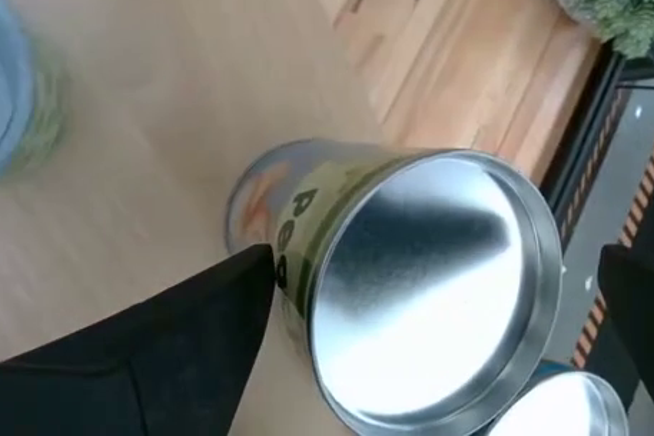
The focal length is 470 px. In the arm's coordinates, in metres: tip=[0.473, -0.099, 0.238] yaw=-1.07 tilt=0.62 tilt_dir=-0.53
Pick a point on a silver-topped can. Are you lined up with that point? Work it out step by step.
Silver-topped can: pixel (425, 296)
Spot straight below the gripper: (424, 255)
Gap right in the picture ≈ 0.001 m
Gap up in the picture ≈ -0.011 m
Picture right, in the arm's axes = (cos(yaw), sin(yaw)) = (cos(-1.07), sin(-1.07)) = (0.480, -0.877)
Picture up, in the arm's axes = (-sin(yaw), cos(yaw)) = (0.877, 0.480)
Move = gap right · picture right + gap up · picture up = 0.001 · (0.480, -0.877) + (-0.011) · (0.877, 0.480) = (-0.009, -0.006) m
Goal = tip + move = (0.473, -0.099) + (-0.009, -0.006) = (0.464, -0.105) m
Length of the move = √((-0.009)² + (-0.006)²) = 0.011 m
Lined up (within 0.02 m)? 0.011 < 0.02, so yes
